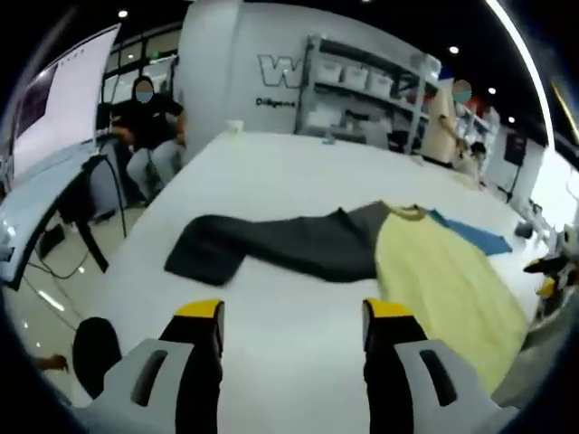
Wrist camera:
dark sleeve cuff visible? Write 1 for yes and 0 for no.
1
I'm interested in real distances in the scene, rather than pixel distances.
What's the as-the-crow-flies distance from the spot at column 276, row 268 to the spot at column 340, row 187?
29.8cm
